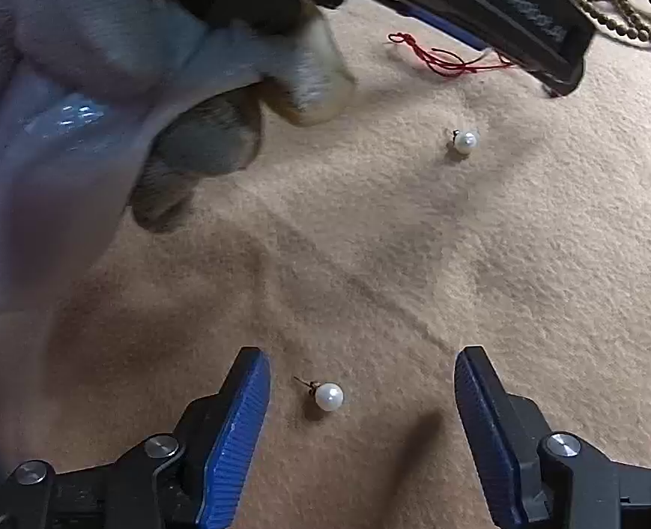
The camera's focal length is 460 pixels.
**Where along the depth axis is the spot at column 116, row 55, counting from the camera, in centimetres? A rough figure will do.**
About 8 cm

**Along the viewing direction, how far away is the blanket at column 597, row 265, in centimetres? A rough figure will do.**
About 14 cm

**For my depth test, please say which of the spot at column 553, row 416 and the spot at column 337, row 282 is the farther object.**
The spot at column 337, row 282

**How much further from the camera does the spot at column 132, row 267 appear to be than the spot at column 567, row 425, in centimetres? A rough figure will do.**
About 7 cm

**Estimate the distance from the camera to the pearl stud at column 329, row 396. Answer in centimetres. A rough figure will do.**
About 13 cm

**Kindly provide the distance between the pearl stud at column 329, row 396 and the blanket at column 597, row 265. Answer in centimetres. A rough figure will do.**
About 10 cm

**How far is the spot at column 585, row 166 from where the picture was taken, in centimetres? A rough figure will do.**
About 16 cm

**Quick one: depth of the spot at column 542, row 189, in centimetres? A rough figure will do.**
About 16 cm

